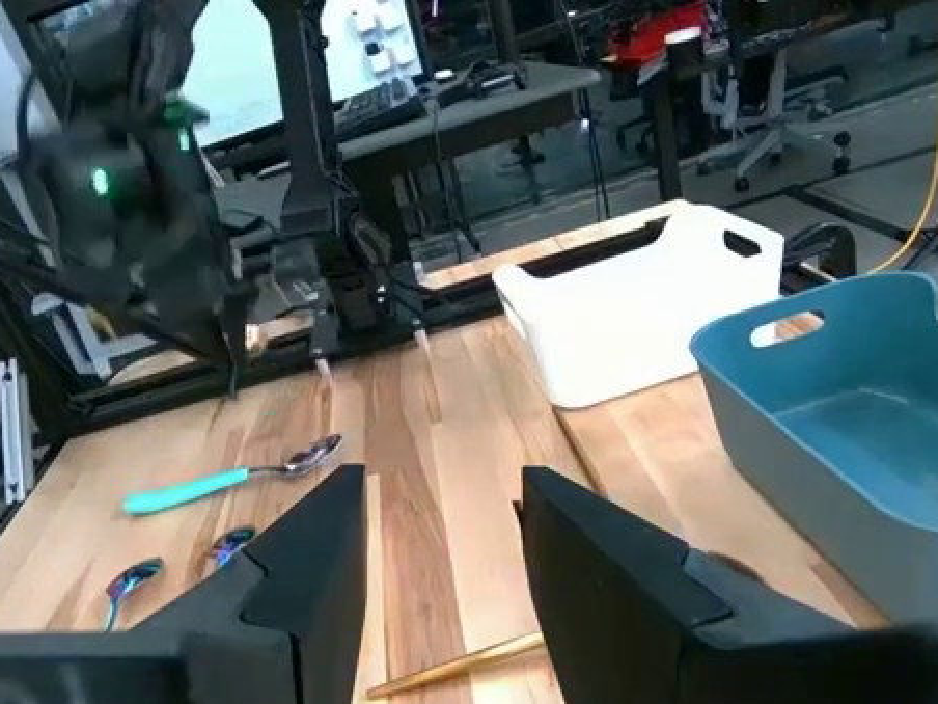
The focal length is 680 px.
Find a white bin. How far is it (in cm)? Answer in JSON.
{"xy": [609, 318], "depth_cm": 47.7}
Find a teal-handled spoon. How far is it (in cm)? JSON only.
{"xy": [148, 501], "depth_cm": 57.1}
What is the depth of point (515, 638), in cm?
35.0
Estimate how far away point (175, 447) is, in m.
0.661
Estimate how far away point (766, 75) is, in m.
2.841
